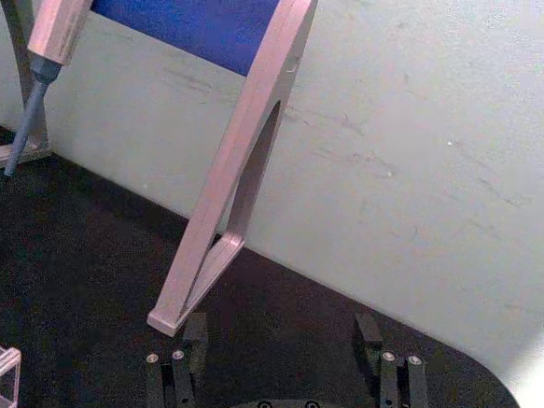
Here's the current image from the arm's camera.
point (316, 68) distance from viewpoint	36.8cm
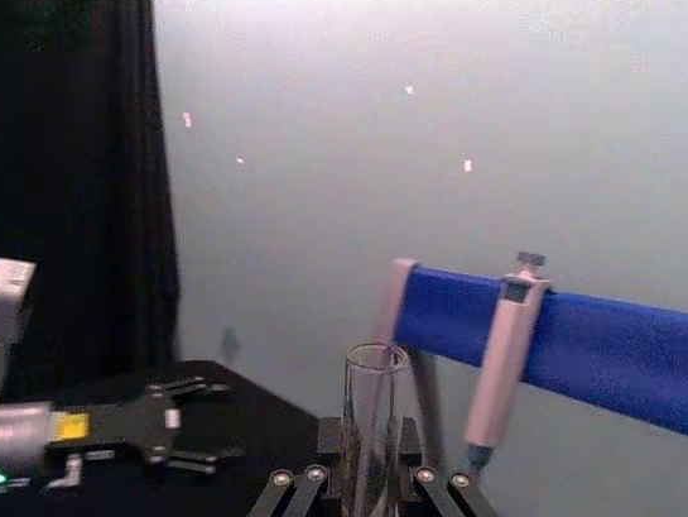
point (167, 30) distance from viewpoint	95.0cm
